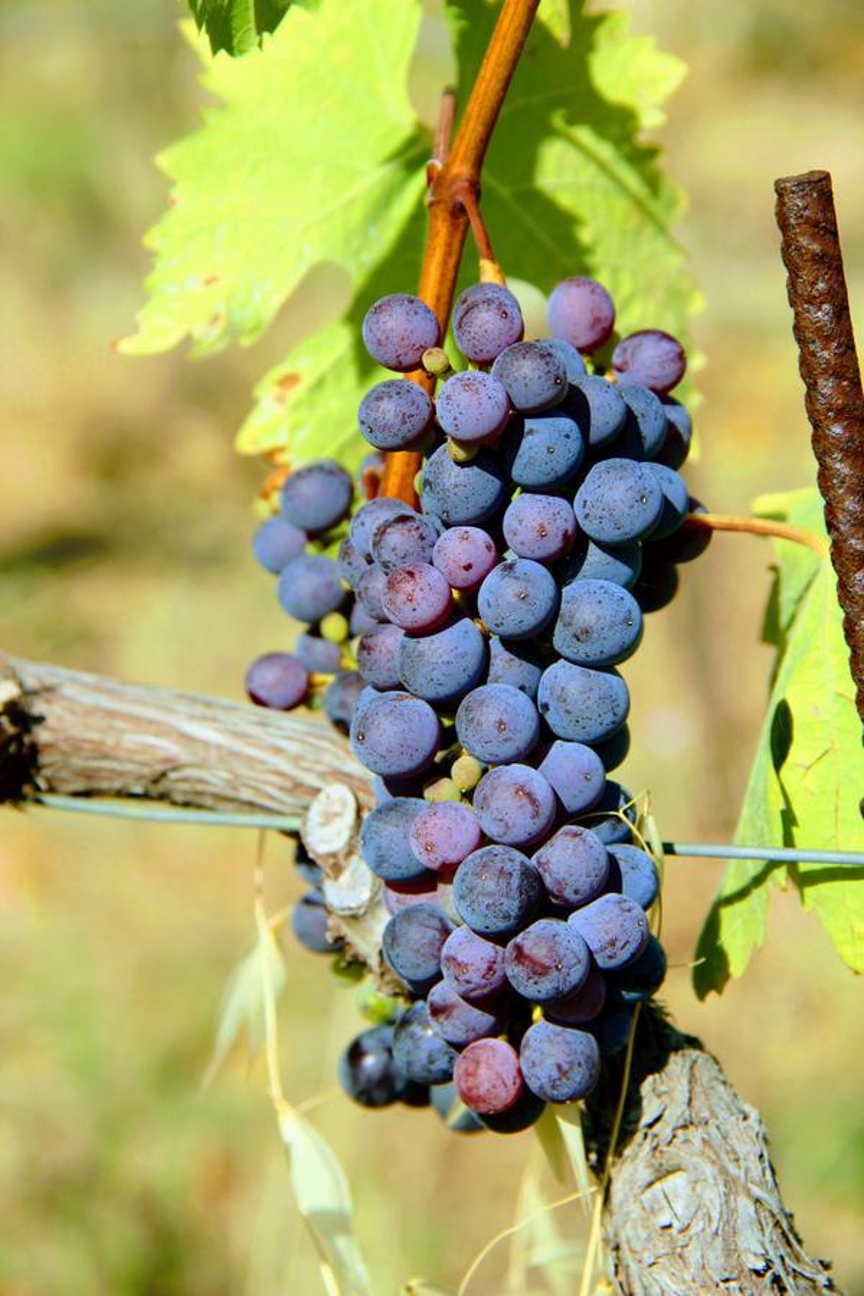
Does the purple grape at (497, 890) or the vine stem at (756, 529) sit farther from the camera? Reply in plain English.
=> The vine stem is farther.
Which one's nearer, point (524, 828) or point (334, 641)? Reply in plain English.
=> The nearer one is point (524, 828).
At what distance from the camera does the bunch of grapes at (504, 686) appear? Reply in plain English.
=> Somewhere near 34.1 centimeters.
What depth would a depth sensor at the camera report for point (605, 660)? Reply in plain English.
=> Close to 33.8 centimeters.
